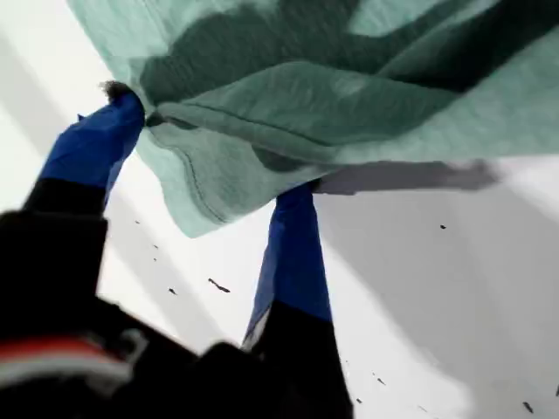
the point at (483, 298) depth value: 148 millimeters
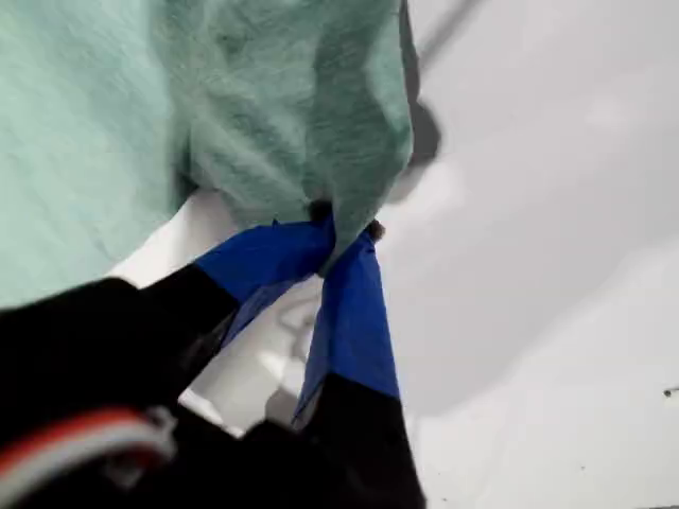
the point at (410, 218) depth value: 186 millimeters
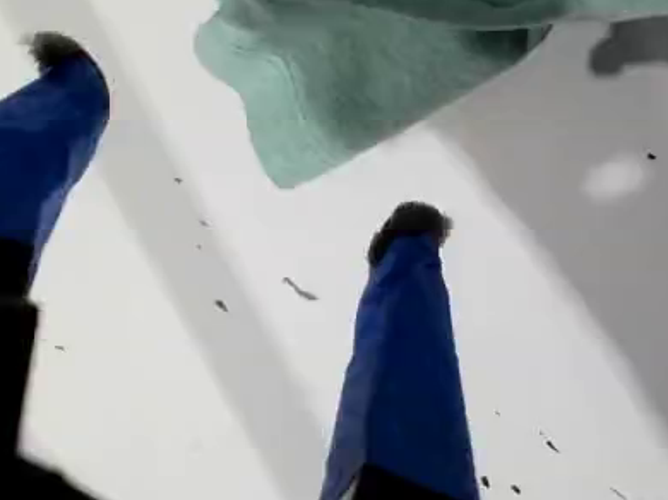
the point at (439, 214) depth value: 197 millimeters
